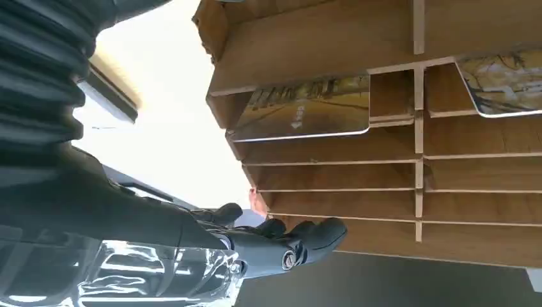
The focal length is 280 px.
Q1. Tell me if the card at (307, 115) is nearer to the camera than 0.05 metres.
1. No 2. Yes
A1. 1.

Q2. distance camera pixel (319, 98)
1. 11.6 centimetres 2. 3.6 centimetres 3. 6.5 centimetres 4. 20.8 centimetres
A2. 1.

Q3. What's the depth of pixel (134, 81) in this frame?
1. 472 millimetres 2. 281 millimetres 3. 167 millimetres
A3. 2.

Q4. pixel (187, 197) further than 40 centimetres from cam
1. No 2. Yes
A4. 2.

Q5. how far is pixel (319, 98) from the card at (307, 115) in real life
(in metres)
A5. 0.012 metres.

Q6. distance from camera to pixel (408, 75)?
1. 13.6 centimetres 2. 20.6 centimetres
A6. 1.

